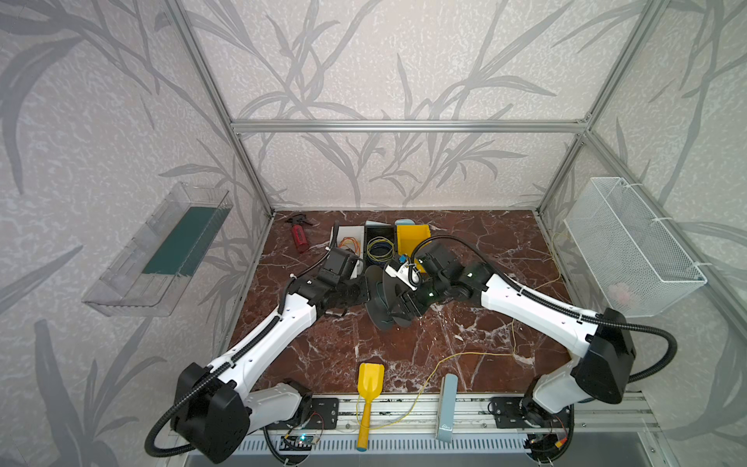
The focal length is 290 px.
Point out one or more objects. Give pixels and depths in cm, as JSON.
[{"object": "yellow plastic scoop", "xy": [371, 376], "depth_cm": 80.2}, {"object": "yellow and blue cable coil", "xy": [381, 250], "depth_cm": 108.6}]
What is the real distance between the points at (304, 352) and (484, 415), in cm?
53.5
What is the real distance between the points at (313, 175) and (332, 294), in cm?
70.2
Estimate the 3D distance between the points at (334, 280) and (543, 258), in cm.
83.4
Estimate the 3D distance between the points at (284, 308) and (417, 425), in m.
0.501
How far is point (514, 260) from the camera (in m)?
1.076
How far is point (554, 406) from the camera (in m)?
0.611
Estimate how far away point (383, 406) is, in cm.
77.2
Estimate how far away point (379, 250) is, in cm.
108.7
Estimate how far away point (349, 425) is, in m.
0.739
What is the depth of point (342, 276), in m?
0.635
